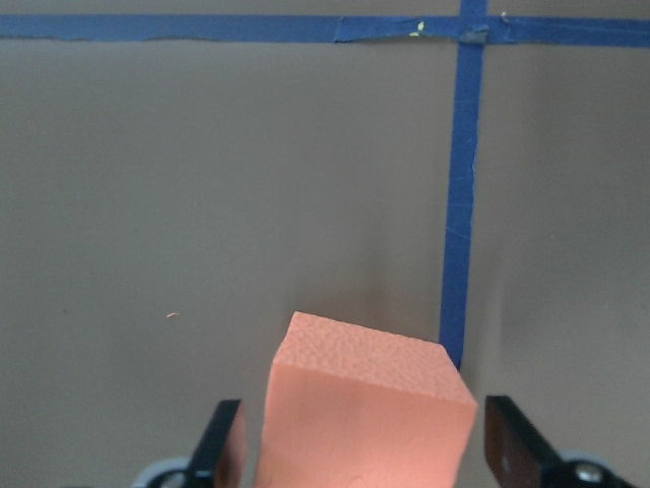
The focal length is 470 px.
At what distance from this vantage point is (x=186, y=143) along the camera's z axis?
184 mm

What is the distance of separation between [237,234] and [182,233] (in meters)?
0.022

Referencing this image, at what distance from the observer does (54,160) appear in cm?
18.7

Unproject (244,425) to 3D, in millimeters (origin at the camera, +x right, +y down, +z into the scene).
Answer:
(-27, 59, 154)

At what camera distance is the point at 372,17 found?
0.176 meters

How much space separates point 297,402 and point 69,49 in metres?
0.159

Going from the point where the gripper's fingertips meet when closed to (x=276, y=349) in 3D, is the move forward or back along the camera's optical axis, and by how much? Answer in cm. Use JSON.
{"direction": "forward", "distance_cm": 3.0}

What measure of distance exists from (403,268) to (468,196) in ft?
0.122

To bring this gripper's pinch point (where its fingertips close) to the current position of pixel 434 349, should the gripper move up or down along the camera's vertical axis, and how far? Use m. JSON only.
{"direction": "up", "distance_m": 0.019}

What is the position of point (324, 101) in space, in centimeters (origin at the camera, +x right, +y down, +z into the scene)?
(-0.1, -5.5, 18.0)

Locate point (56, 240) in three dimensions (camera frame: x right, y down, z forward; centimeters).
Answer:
(-10.9, -0.2, 19.0)

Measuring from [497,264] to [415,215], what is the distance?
0.037 metres

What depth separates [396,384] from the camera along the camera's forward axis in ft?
0.422

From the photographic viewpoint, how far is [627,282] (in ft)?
0.596

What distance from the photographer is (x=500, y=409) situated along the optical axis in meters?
0.148

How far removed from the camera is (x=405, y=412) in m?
0.127

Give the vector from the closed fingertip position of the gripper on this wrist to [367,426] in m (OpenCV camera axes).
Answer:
(-0.001, -0.009, -0.033)

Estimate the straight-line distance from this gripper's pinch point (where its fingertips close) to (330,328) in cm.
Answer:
3.2

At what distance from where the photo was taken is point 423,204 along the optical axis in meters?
0.182

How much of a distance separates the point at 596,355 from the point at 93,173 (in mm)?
211

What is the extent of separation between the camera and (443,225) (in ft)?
0.598

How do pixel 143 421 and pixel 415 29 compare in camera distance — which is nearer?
pixel 415 29

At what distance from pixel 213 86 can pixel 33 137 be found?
0.247ft
